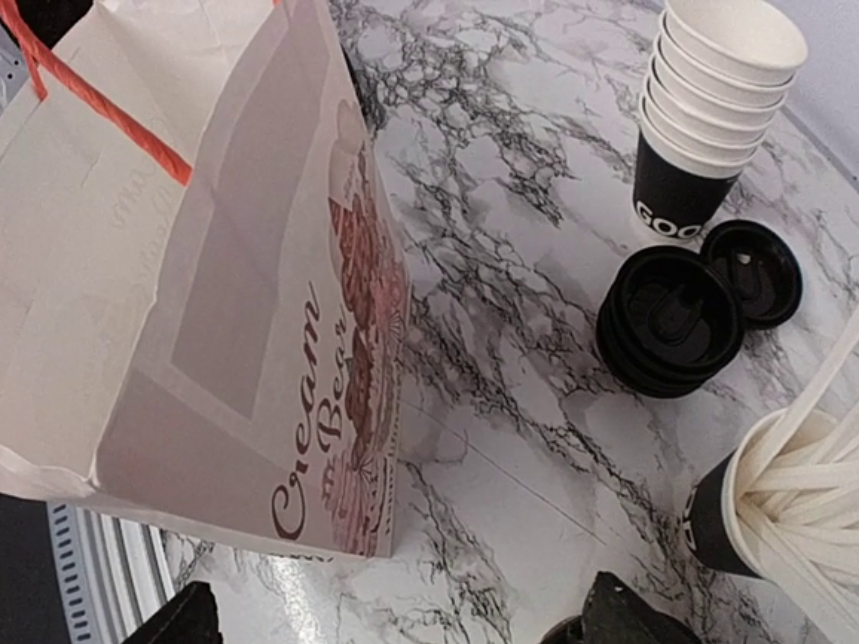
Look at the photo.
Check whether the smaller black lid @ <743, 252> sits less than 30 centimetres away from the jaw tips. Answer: No
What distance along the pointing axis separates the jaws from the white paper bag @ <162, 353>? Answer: I'd say 1.6 centimetres.
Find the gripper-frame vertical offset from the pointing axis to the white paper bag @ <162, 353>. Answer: Go 5.0 centimetres up.
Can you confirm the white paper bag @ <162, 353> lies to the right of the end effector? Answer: No
